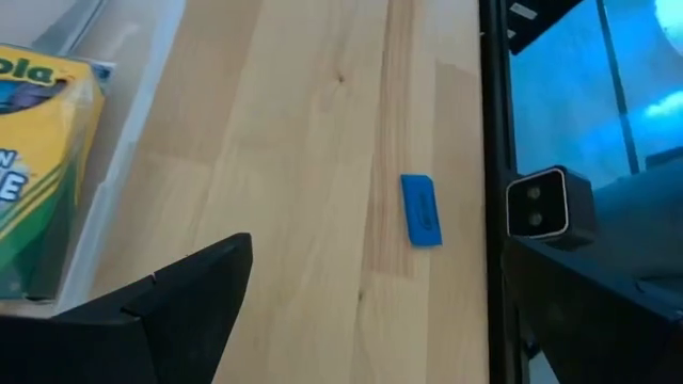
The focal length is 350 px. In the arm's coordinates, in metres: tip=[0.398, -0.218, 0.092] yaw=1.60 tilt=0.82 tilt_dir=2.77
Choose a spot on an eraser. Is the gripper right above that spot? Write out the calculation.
Eraser: pixel (422, 209)
Going straight down, the gripper lands at: (299, 290)
Offset right in the picture ≈ 0.079 m
Offset up in the picture ≈ 0.055 m
Picture right, in the arm's axes = (cos(yaw), sin(yaw)) = (cos(1.60), sin(1.60)) = (-0.029, 1.000)
Picture up, in the arm's axes = (-sin(yaw), cos(yaw)) = (-1.000, -0.029)
Move = offset right * picture right + offset up * picture up = 0.079 * (-0.029, 1.000) + 0.055 * (-1.000, -0.029) = (-0.057, 0.077) m
New position = tip + move = (0.398, -0.218) + (-0.057, 0.077) = (0.341, -0.141) m
Length of the move = sqrt((-0.057)^2 + 0.077^2) = 0.096 m
Lined up (within 0.02 m)? 0.096 >= 0.02, so no
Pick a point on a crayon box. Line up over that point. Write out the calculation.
Crayon box: pixel (32, 160)
Going straight down, the gripper lands at: (299, 290)
Offset right in the picture ≈ -0.115 m
Offset up in the picture ≈ 0.037 m
Picture right, in the arm's axes = (cos(yaw), sin(yaw)) = (cos(1.60), sin(1.60)) = (-0.029, 1.000)
Picture up, in the arm's axes = (-sin(yaw), cos(yaw)) = (-1.000, -0.029)
Move = offset right * picture right + offset up * picture up = -0.115 * (-0.029, 1.000) + 0.037 * (-1.000, -0.029) = (-0.034, -0.116) m
New position = tip + move = (0.398, -0.218) + (-0.034, -0.116) = (0.364, -0.334) m
Length of the move = sqrt((-0.034)^2 + (-0.116)^2) = 0.121 m
Lined up before the move (within 0.02 m)? 0.121 >= 0.02, so no
